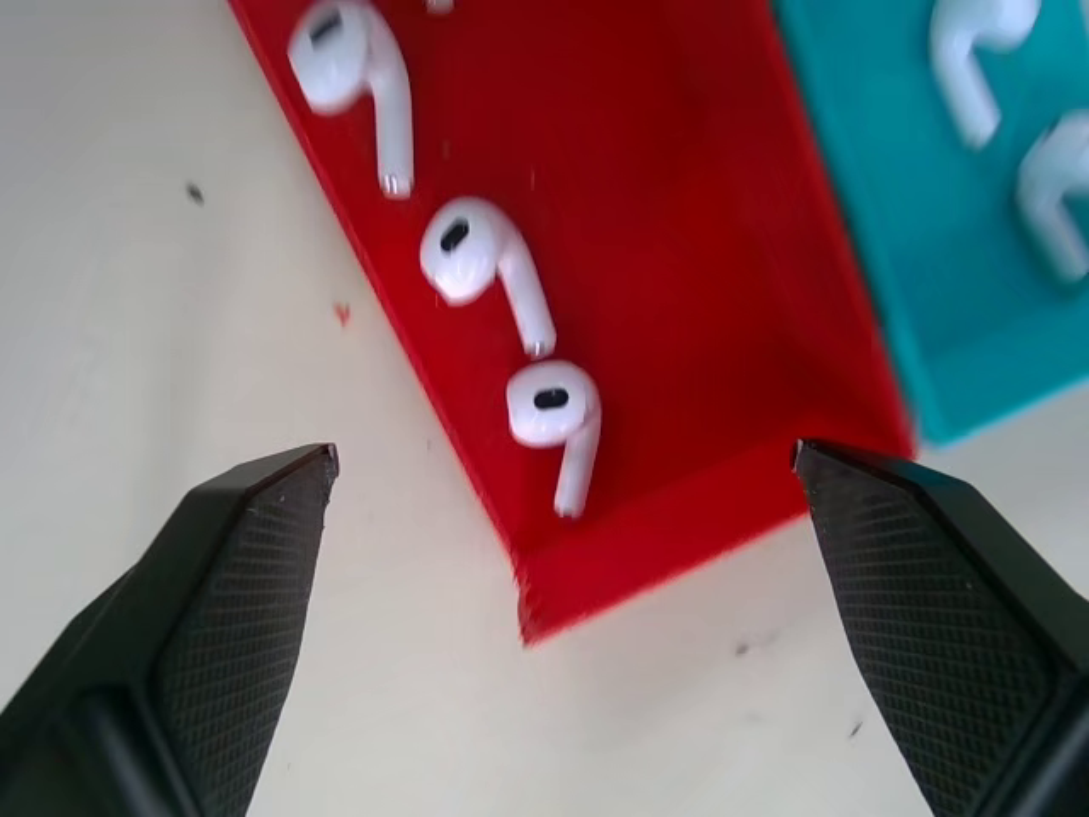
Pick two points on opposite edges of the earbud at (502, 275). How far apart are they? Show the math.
Actual size ≈ 2.8 cm
Edge pixels: (427, 226), (546, 303)
Apparent size = √((546 − 427)² + (303 − 226)²) = 142 px
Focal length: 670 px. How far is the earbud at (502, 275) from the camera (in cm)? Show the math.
Distance from the camera = focal length × actual size ÷ apparent size = 670 × 2.8 ÷ 142 = 13.2 cm
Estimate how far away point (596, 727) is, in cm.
14.7
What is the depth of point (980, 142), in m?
0.15
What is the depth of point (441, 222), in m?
0.13
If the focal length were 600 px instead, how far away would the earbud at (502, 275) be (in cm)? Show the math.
Distance from the camera = focal length × actual size ÷ apparent size = 600 × 2.8 ÷ 142 = 11.8 cm
